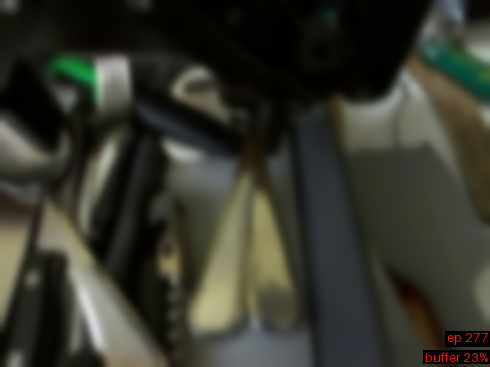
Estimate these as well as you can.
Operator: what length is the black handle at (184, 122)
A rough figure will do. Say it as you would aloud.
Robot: Eight centimetres.
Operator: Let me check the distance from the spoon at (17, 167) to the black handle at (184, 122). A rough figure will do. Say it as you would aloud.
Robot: Eleven centimetres.
